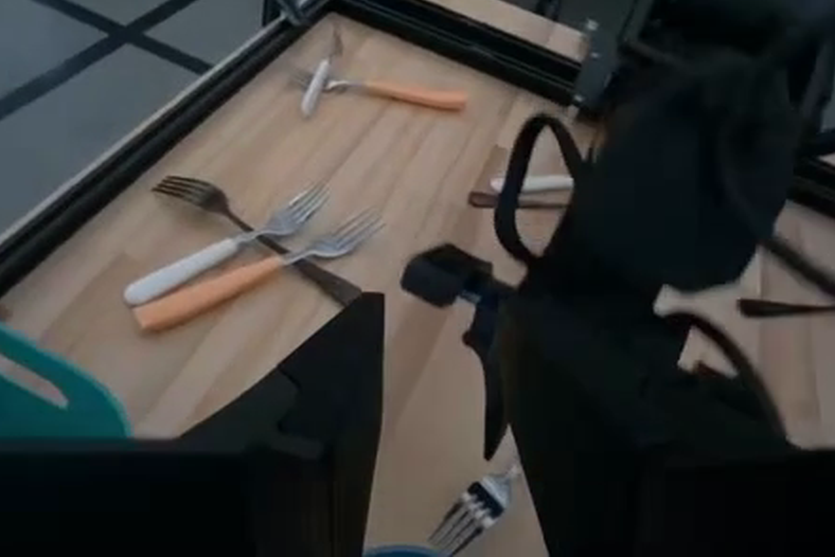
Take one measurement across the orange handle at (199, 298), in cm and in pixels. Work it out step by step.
Actual size ≈ 10.5 cm
Opposite edges: (139, 322), (280, 267)
Size in the image = √((280 - 139)² + (322 - 267)²) = 151 px
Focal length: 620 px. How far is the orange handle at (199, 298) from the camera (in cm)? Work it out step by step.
Depth = focal length · actual size / size in the image = 620 · 10.5 / 151 = 43.1 cm
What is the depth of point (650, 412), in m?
0.065
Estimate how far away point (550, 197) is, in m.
0.589
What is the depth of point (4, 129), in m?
1.666
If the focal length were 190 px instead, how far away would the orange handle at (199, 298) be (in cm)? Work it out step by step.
Depth = focal length · actual size / size in the image = 190 · 10.5 / 151 = 13.2 cm
